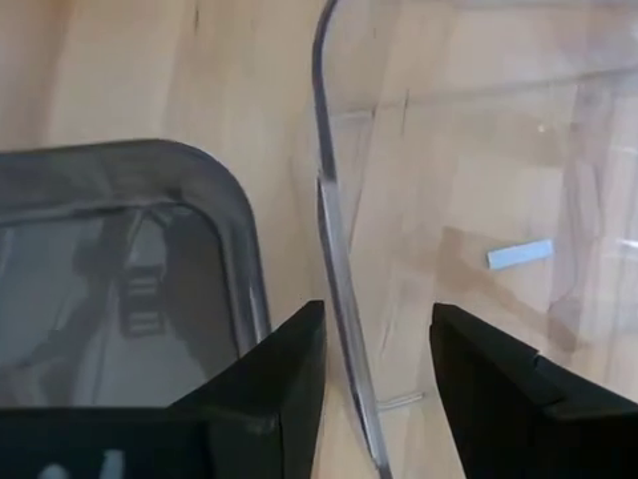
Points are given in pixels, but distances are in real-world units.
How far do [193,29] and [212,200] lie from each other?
7.4cm

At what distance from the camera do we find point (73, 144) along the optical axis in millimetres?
180

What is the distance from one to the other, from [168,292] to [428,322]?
0.124 metres

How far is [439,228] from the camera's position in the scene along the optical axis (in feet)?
0.703

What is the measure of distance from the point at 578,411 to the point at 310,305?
0.202 feet

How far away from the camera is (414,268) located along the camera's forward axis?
0.695ft

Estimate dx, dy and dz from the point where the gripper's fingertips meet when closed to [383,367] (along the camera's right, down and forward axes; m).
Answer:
(0.015, 0.044, 0.101)

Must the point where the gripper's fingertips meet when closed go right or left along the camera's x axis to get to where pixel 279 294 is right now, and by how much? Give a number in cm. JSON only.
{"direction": "left", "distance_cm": 3.4}

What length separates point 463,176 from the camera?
0.712ft

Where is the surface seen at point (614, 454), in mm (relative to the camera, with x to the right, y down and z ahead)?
(32, 23, 44)

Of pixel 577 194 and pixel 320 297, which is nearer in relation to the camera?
pixel 320 297

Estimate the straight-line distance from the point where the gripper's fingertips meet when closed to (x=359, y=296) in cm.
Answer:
9.8

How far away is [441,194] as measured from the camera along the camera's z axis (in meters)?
0.215

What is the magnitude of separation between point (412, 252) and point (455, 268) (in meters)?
0.025

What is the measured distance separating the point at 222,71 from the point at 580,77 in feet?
0.631

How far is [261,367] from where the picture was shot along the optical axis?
0.069 m

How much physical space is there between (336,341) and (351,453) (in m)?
0.057

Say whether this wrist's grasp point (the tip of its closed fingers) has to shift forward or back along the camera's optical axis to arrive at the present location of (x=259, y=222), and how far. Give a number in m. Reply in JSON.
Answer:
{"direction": "forward", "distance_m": 0.088}

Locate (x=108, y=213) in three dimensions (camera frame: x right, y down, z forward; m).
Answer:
(-0.087, -0.011, 0.183)

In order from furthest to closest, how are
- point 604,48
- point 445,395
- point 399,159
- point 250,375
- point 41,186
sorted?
point 604,48
point 399,159
point 41,186
point 445,395
point 250,375

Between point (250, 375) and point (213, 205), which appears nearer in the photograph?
point (250, 375)

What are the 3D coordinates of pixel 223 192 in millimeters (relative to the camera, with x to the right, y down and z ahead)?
(-42, -21, 192)

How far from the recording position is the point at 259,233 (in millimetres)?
196

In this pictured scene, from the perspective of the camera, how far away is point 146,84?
185 mm

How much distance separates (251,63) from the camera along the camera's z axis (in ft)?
0.638

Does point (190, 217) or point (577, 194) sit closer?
point (190, 217)

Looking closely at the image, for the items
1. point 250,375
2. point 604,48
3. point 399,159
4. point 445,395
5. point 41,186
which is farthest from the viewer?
point 604,48
